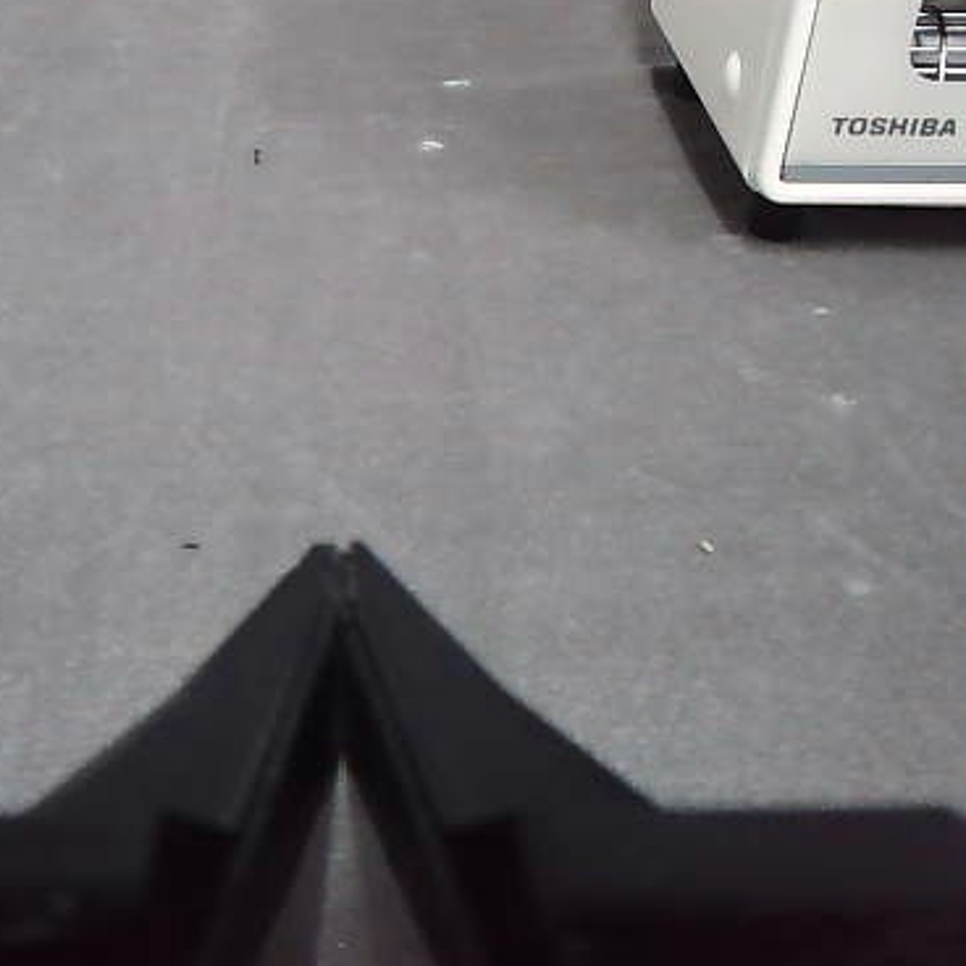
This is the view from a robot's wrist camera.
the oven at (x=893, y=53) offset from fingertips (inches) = 7.0 to the right; 0.9 up; 11.4 forward
